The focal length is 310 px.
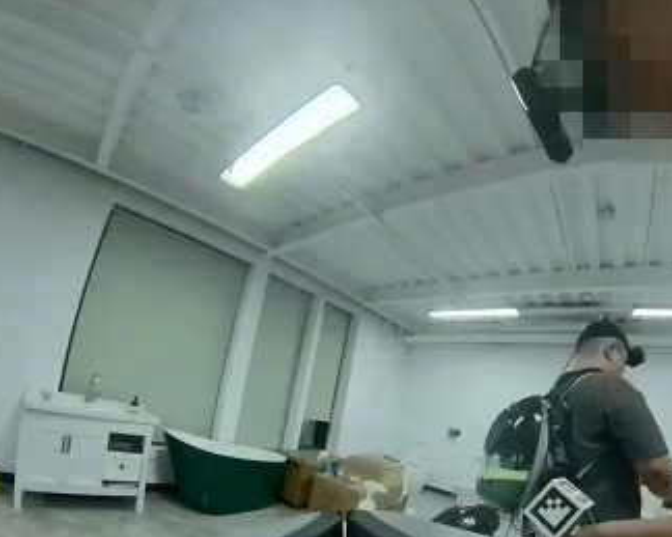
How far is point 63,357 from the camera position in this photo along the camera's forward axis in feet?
6.69

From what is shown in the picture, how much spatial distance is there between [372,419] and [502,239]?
322.2 cm

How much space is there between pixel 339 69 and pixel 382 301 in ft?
10.00

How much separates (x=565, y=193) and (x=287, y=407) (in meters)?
3.58

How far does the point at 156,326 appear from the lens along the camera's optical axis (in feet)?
8.89

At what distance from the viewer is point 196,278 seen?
3.09 metres

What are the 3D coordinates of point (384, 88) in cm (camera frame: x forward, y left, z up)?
(172.5, -26.0, 102.0)

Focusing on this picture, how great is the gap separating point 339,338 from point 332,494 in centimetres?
237.1

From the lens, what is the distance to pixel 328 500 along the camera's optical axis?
226.2cm

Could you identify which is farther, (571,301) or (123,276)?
(571,301)

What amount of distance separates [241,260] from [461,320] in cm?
323.5

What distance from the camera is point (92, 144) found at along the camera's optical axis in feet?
7.50

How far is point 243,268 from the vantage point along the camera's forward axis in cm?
352.9

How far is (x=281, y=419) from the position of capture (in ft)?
11.36

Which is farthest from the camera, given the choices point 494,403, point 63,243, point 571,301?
point 494,403

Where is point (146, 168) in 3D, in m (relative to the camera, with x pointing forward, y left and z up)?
(2.596, 1.637, 0.946)

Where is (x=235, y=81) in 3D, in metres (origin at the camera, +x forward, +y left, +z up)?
(1.807, 0.584, 1.136)

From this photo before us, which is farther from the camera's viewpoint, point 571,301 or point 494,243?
point 571,301

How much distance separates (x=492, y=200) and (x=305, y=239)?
1.71m

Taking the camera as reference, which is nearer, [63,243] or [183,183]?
[63,243]

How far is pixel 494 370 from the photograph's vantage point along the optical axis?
4.03 meters

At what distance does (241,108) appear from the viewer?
78.82 inches

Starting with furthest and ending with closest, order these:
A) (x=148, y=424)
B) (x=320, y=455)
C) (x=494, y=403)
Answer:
(x=494, y=403)
(x=320, y=455)
(x=148, y=424)
